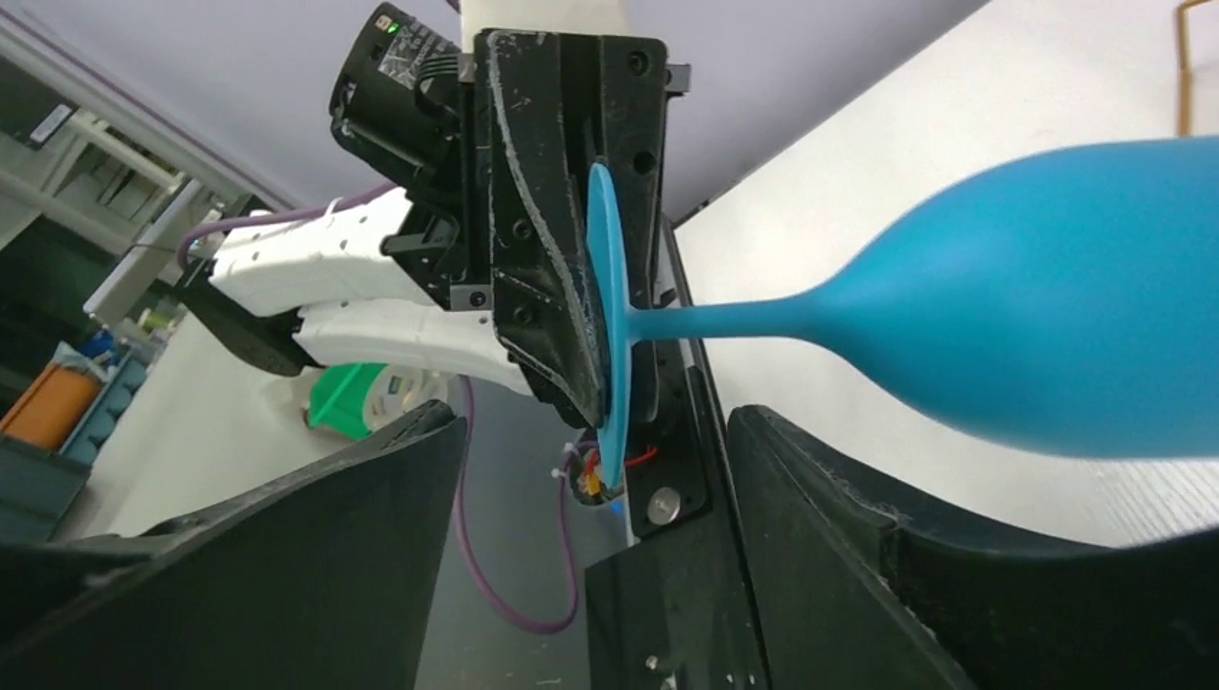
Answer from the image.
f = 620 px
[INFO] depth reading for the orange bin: 193.6 cm.
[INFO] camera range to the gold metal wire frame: 37.3 cm.
